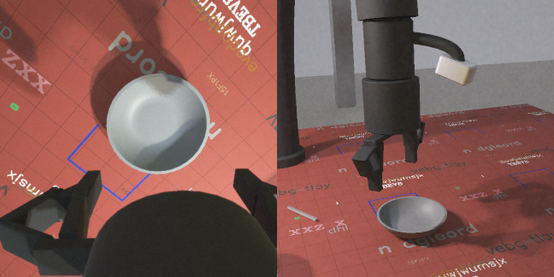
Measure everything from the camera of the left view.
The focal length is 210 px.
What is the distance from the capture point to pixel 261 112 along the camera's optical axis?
20.7 cm

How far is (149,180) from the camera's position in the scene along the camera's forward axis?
23.5 cm

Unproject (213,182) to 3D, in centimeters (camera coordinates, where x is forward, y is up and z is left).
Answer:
(23.3, -5.1, -8.6)

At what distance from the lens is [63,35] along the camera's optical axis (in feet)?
0.632

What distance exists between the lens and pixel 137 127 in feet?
0.696

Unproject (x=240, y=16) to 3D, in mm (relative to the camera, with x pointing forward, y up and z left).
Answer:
(182, 111, -92)

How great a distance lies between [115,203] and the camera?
24.5 cm

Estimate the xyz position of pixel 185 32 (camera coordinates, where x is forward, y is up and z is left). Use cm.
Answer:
(18.7, 9.8, -4.4)

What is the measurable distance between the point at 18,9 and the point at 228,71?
0.199m

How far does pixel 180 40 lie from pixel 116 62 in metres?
0.063

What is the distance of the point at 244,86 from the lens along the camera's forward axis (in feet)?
0.655

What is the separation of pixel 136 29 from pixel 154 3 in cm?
2.7

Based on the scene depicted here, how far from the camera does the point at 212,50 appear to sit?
19.1cm

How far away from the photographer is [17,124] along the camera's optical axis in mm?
220

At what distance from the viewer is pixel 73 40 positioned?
193 mm
